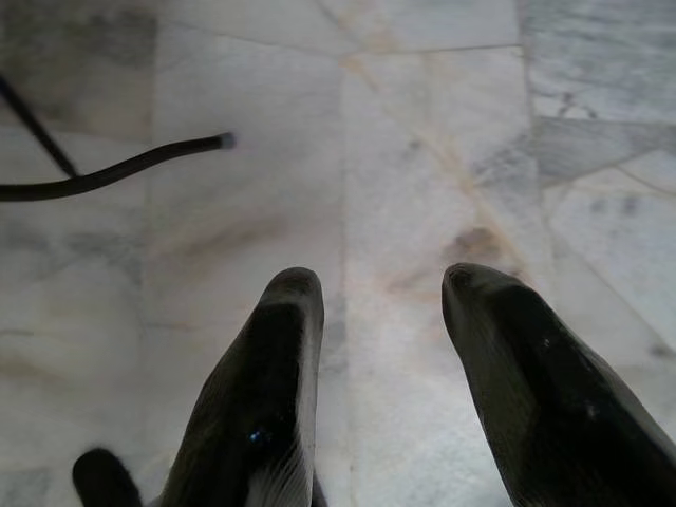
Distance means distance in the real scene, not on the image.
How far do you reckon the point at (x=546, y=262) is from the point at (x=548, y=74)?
I'd say 14.1 inches.
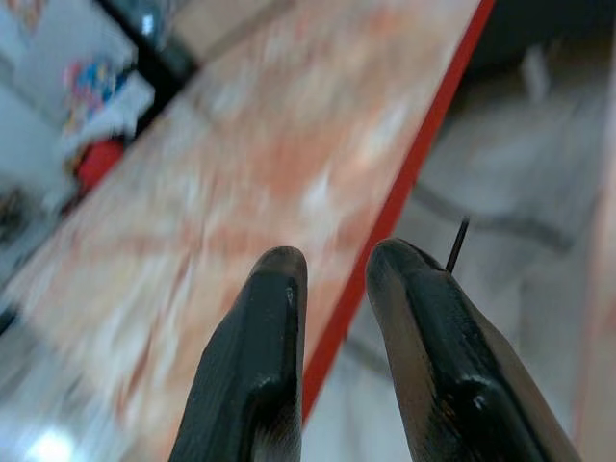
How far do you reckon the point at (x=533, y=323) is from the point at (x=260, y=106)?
I'd say 26.9 inches.
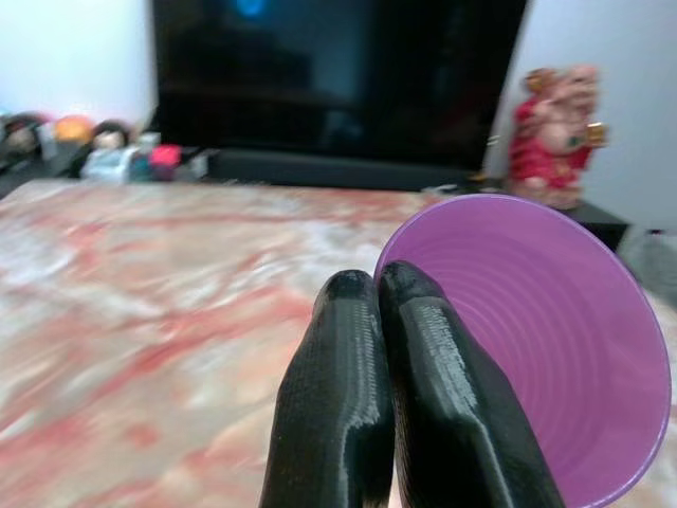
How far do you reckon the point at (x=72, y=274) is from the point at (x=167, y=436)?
I'd say 9.7 inches.
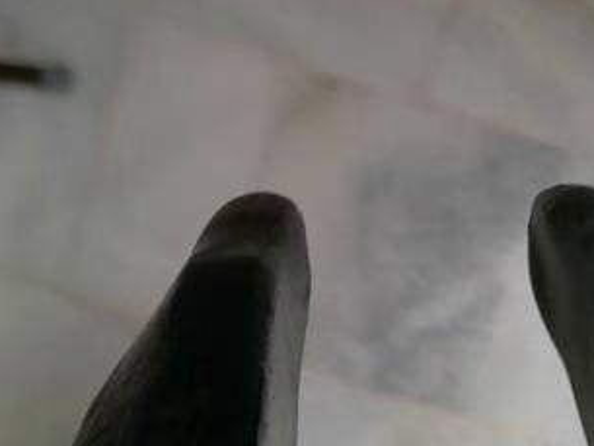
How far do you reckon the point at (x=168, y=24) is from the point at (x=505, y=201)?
I'd say 15.0 inches.
